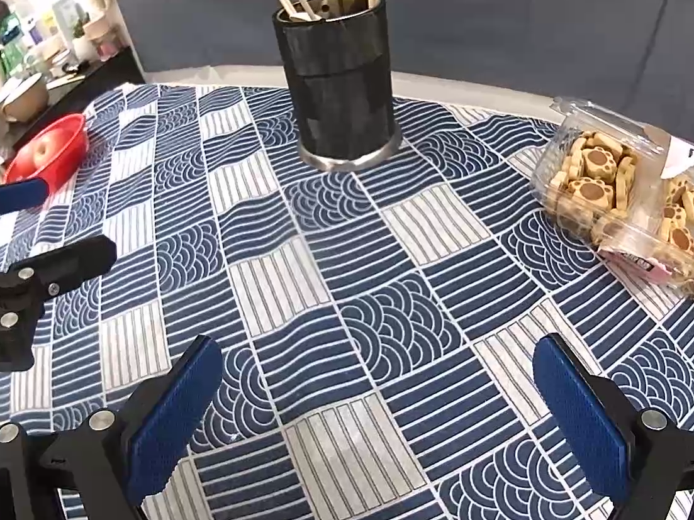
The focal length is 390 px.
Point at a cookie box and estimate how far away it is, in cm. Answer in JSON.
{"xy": [669, 210], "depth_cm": 27.7}
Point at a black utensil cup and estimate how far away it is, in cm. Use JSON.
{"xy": [336, 60], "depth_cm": 30.8}
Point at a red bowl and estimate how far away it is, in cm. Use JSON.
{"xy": [60, 145], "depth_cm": 42.5}
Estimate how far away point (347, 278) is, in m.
0.309
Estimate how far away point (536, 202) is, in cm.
33.6
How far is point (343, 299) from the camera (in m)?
0.296
